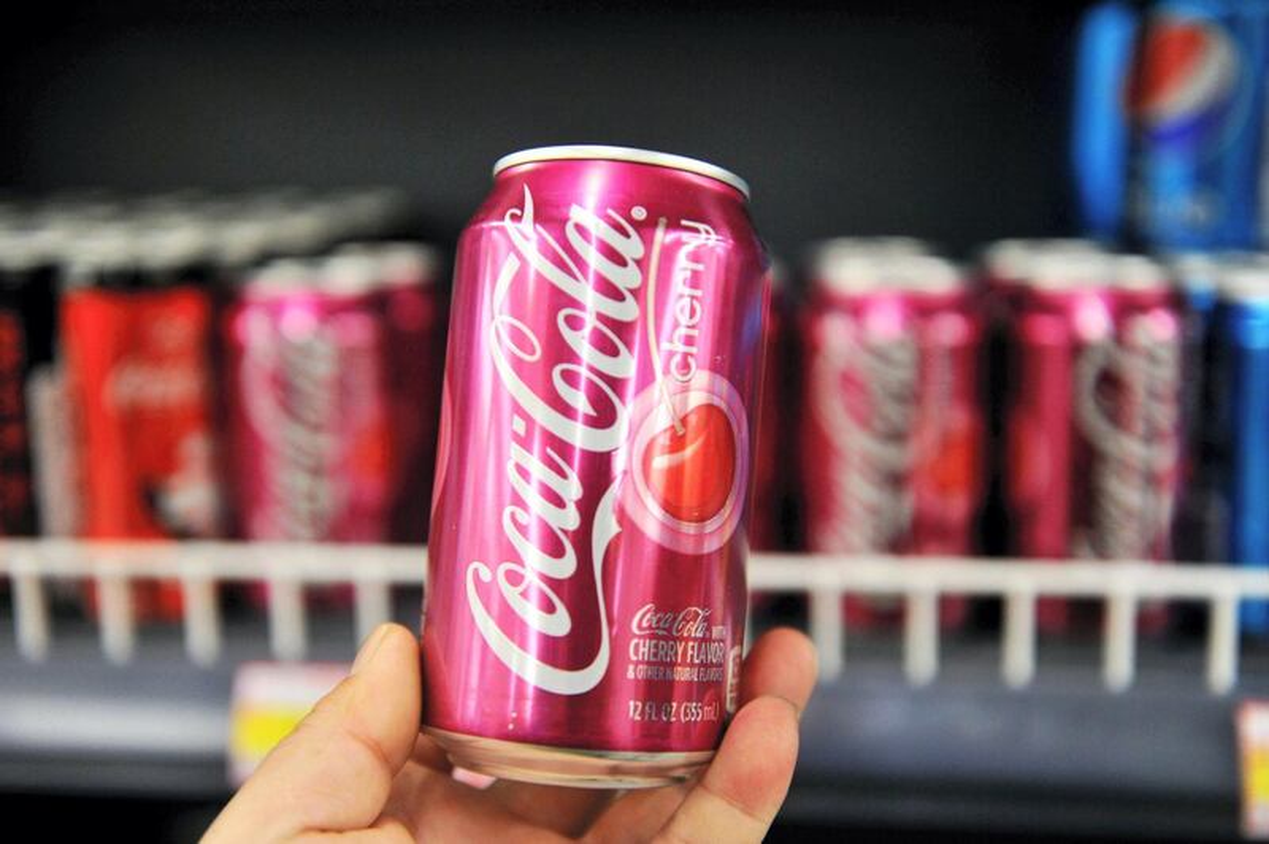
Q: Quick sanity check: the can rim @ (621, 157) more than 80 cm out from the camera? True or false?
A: False.
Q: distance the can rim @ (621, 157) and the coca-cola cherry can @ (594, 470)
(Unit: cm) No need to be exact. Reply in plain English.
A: Measured in 3D, the distance from the can rim @ (621, 157) to the coca-cola cherry can @ (594, 470) is 6 cm.
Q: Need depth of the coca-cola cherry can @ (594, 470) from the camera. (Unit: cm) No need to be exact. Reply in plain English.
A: The range from the camera to the coca-cola cherry can @ (594, 470) is 37 cm.
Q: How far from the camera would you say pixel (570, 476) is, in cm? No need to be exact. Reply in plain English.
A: Seen from the camera, pixel (570, 476) lies at a depth of 37 cm.
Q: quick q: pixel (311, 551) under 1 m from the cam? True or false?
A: True.
